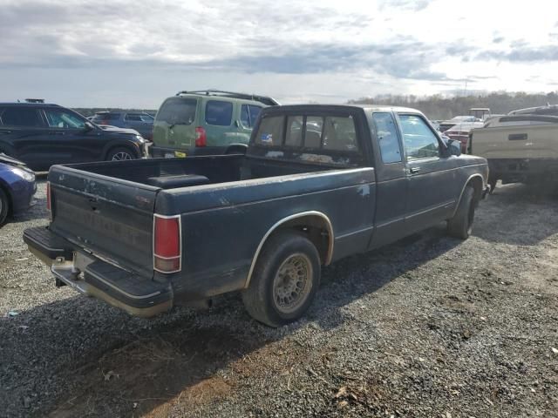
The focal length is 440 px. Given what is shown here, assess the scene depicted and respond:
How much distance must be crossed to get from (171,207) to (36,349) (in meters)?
1.62

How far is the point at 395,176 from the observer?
441cm

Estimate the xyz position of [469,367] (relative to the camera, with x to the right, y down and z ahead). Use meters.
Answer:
(1.36, 1.14, 3.11)

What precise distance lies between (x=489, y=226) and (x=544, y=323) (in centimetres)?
345

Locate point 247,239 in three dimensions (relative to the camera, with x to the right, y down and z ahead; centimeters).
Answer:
(-23, 22, 308)

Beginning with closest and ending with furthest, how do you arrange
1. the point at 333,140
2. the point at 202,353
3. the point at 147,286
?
1. the point at 147,286
2. the point at 202,353
3. the point at 333,140

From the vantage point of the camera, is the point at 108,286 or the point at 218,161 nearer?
the point at 108,286

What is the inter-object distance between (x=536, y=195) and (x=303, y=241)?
27.2 feet

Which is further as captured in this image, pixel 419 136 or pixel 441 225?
pixel 441 225

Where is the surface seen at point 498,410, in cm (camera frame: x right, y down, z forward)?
(136, 125, 270)

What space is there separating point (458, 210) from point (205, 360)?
425cm

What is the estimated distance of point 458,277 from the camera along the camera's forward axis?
4781 millimetres

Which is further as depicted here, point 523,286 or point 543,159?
point 543,159

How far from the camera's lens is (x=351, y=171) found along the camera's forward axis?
393cm

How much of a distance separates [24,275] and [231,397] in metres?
2.96

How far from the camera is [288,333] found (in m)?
3.50

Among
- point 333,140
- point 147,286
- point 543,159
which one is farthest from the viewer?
point 543,159

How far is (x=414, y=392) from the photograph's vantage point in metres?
2.82

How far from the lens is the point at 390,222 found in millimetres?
4477

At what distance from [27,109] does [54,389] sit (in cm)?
853

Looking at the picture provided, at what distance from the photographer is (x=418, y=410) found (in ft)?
8.72

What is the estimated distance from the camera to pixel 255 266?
329 centimetres

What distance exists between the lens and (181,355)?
3.18 m
